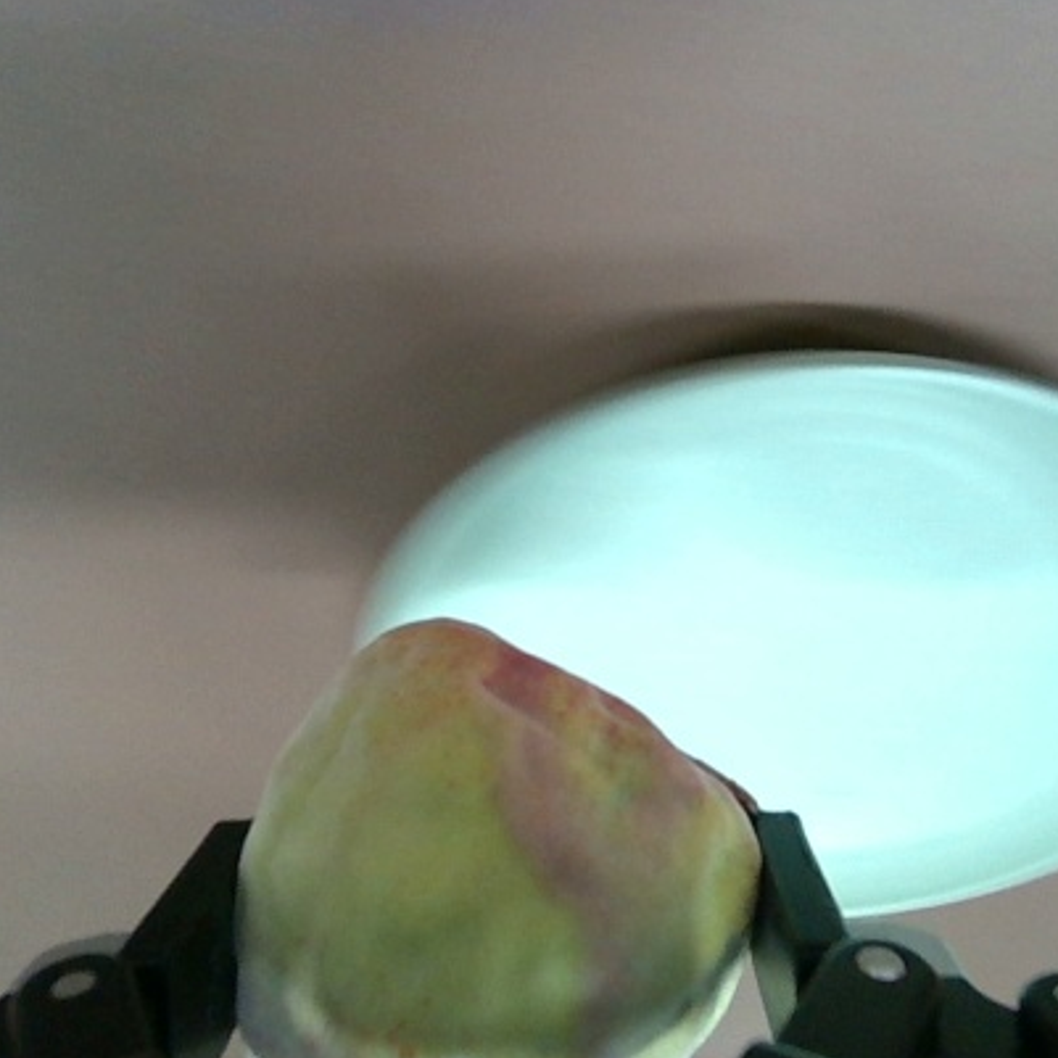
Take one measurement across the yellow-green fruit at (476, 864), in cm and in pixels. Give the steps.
True span ≈ 6.9 cm
Edges: (243, 859), (755, 871)
Span in the image = √((755 − 243)² + (871 − 859)²) = 512 px
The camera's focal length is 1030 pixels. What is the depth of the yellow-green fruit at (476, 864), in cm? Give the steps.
Distance = focal length × true span ÷ span in the image = 1030 × 6.9 ÷ 512 = 13.9 cm
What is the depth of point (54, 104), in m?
0.20
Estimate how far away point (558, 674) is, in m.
0.15
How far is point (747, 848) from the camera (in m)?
0.14
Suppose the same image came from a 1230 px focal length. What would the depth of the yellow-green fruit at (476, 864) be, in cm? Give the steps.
Distance = focal length × true span ÷ span in the image = 1230 × 6.9 ÷ 512 = 16.6 cm
